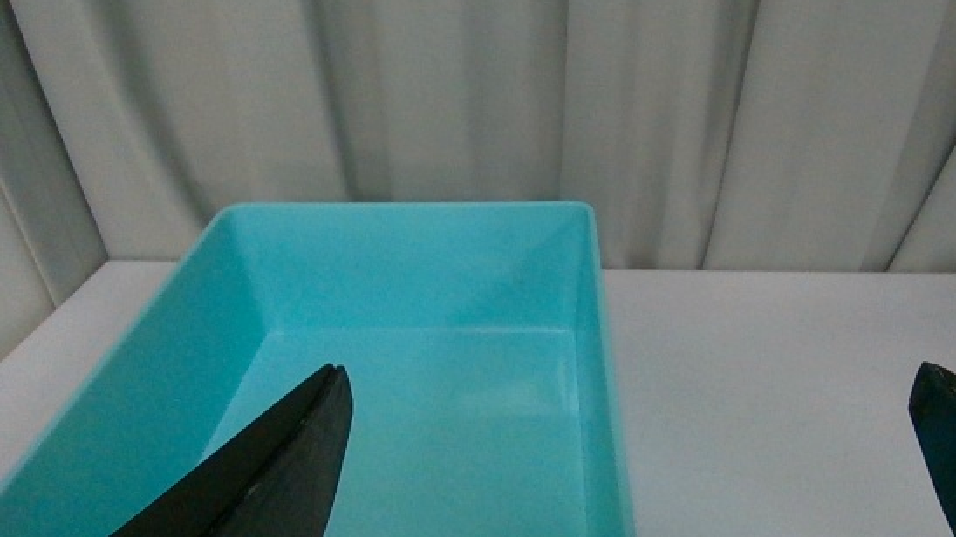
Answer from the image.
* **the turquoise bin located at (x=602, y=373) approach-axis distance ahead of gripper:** 0.18 meters.
